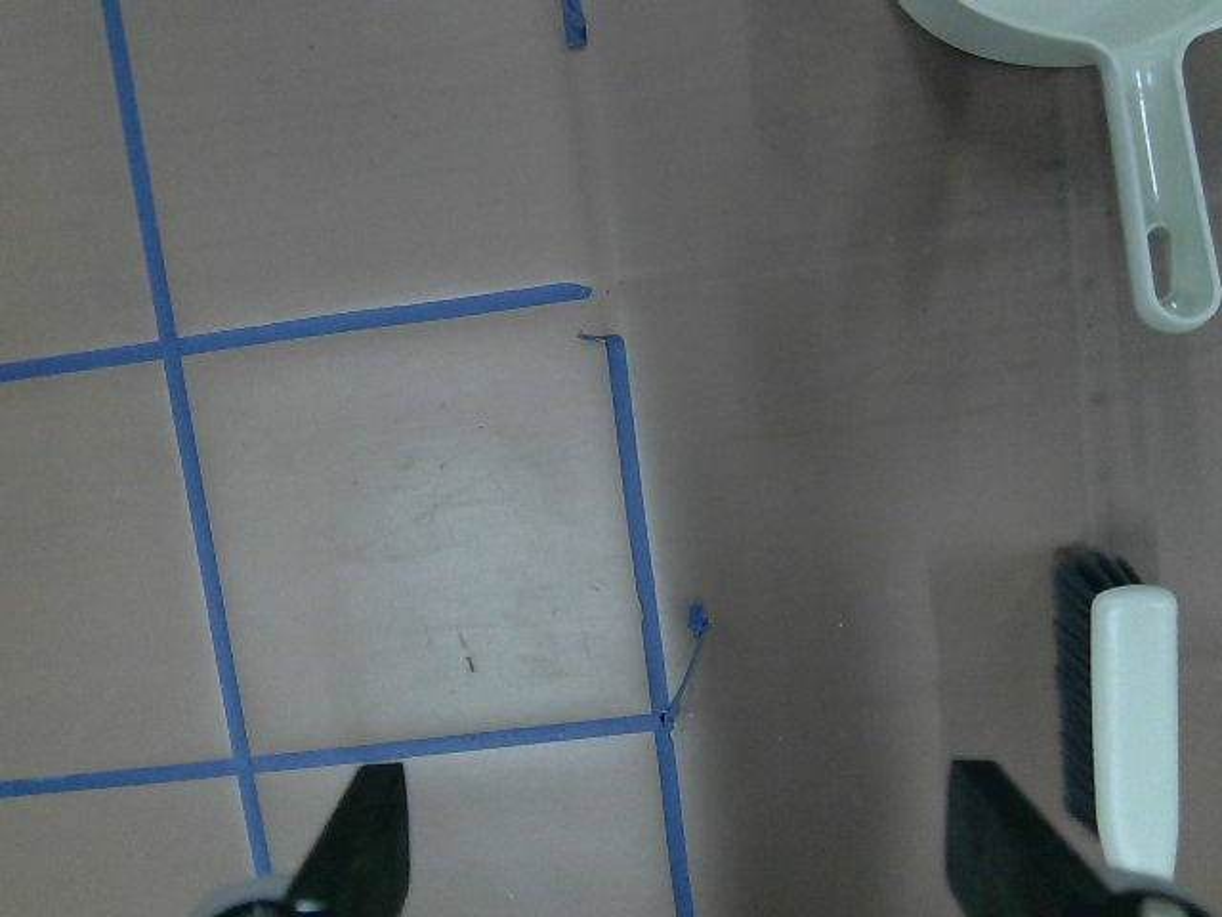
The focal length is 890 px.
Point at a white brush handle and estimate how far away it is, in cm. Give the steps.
Location: (1135, 654)
Edges: (1133, 587), (1136, 872)
Span in pixels = √((1136 − 1133)² + (872 − 587)²) = 285 px
Physical span ≈ 14.2 cm
Depth = focal length × physical span ÷ span in pixels = 890 × 14.2 ÷ 285 = 44.3 cm
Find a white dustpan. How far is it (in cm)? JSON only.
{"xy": [990, 29], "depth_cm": 42.4}
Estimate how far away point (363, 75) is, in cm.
46.2
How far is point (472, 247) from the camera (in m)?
0.468
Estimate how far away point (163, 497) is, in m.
0.491
